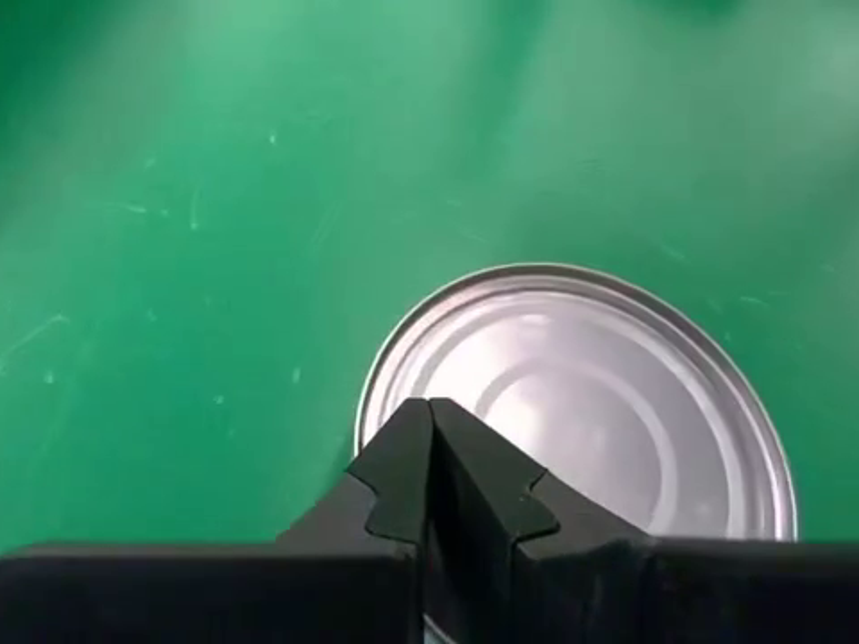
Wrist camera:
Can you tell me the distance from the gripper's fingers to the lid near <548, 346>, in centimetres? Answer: 3.8
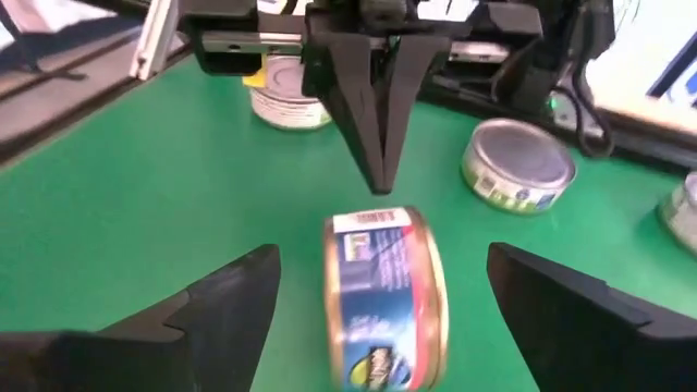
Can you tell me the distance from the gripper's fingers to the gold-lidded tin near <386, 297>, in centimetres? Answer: 2.2
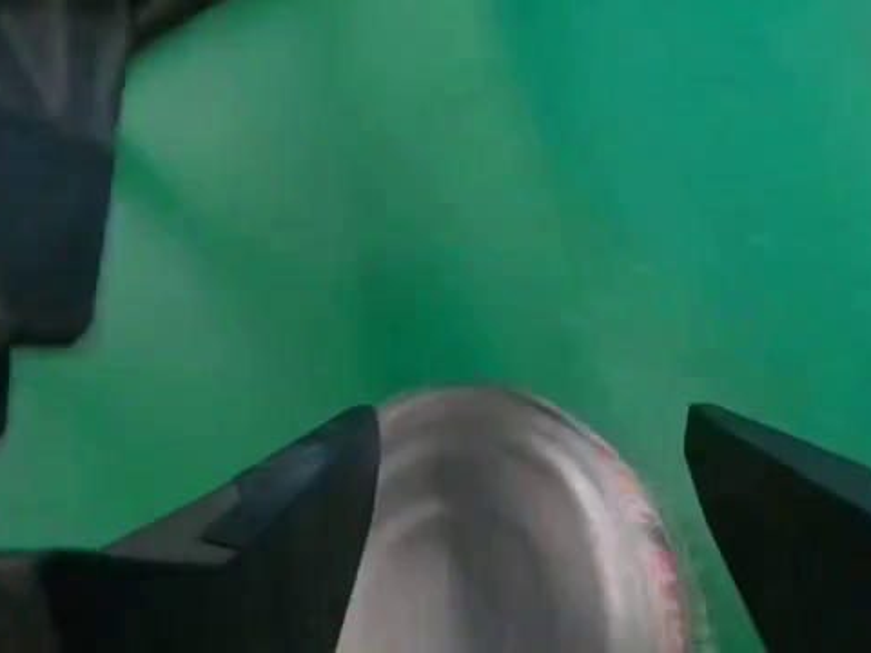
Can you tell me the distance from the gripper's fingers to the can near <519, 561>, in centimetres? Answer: 3.9
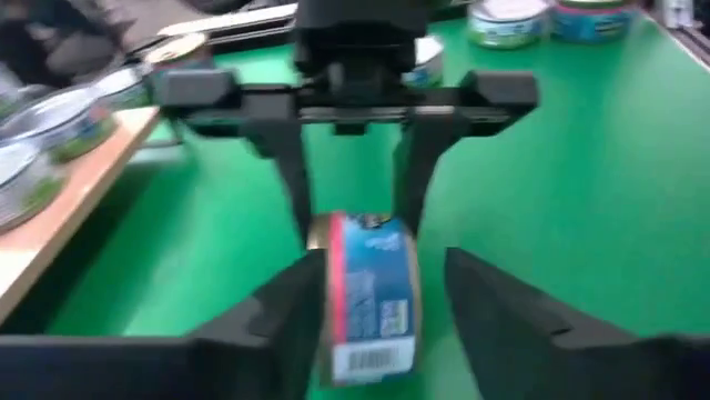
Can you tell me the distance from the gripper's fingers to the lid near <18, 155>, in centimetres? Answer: 33.0
